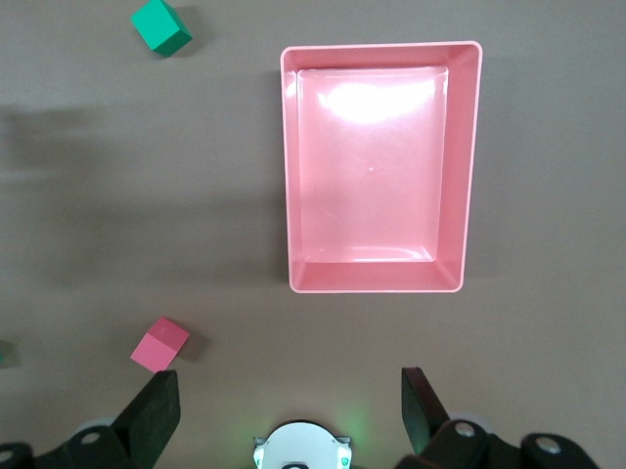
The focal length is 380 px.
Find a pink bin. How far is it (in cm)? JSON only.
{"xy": [379, 117], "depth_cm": 55.9}
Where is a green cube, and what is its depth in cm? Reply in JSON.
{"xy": [157, 21], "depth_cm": 49.5}
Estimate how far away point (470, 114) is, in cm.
47.6
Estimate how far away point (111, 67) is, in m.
0.560
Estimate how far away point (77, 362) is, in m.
0.708
